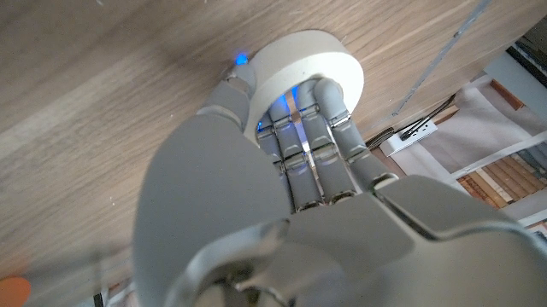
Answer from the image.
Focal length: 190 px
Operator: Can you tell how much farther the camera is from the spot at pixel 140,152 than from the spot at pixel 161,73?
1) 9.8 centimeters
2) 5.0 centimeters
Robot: 2)
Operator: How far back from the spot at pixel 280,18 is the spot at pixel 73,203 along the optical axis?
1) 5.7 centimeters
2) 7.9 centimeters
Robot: 2)
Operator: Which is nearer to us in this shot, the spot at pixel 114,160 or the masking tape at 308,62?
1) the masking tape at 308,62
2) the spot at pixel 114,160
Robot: 1)
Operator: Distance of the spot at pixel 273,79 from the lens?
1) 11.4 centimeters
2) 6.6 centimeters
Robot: 1)
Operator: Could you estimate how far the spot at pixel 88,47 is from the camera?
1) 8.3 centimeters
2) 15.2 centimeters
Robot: 1)
